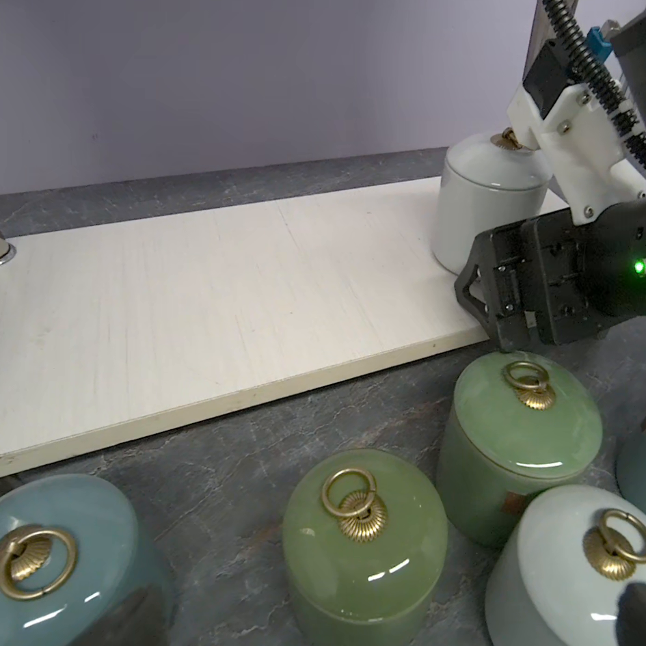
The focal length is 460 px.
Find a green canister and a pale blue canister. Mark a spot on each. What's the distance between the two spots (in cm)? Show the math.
Green canister: pixel (363, 517), depth ≈ 19.7 cm
Pale blue canister: pixel (52, 554), depth ≈ 18.1 cm
Offset in the image plane ≈ 12.2 cm
Depth offset = 19.7 - 18.1 = 1.6 cm
Distance = sqrt(offset in the image plane^2 + depth offset^2) = sqrt(12.2^2 + 1.6^2) = 12.3 cm
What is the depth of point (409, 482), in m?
0.213
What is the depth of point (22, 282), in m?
0.317
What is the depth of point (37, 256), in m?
0.336
